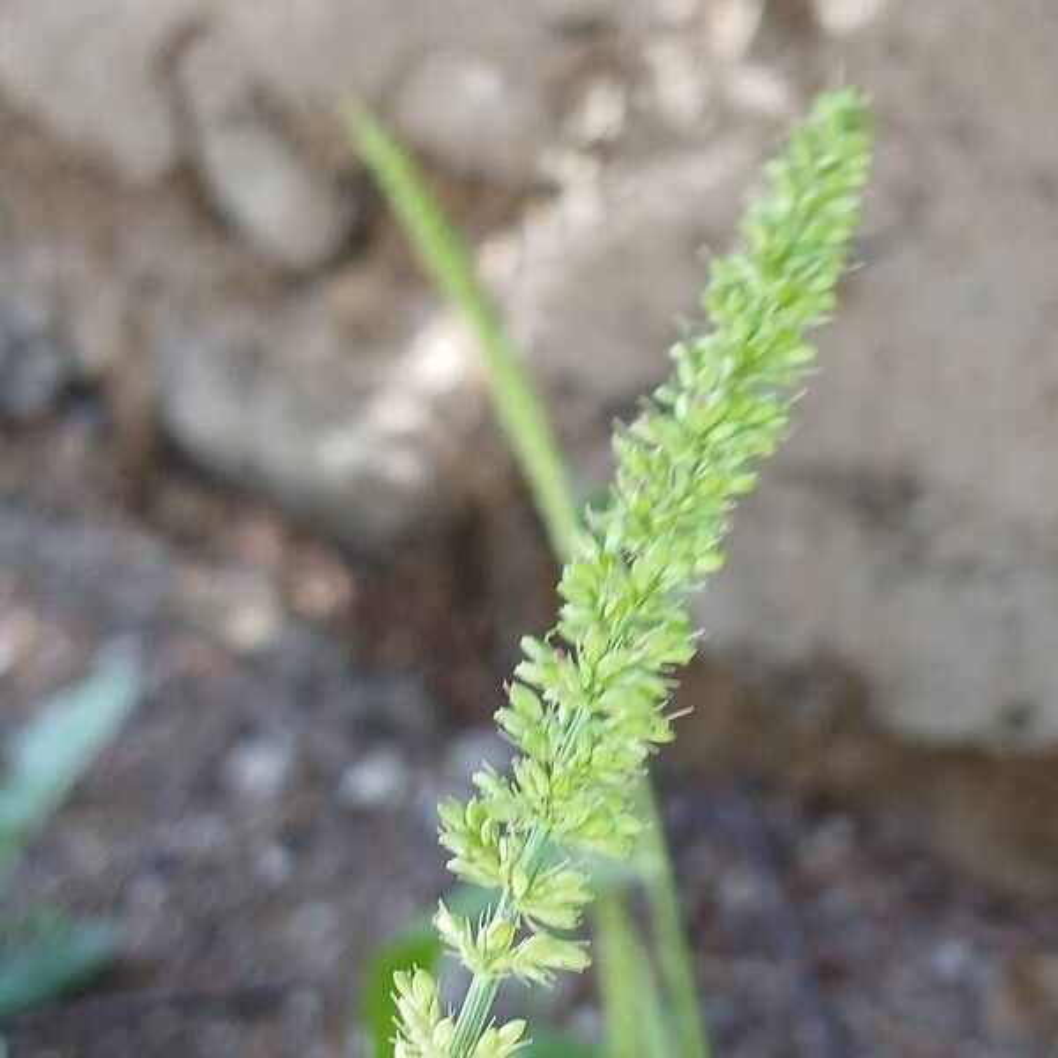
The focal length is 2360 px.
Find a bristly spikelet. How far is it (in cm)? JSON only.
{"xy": [637, 591], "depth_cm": 12.9}
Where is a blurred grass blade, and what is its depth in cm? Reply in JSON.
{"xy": [478, 318], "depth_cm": 21.4}
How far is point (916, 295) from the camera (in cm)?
27.7
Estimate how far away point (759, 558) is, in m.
0.303
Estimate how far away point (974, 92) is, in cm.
26.4
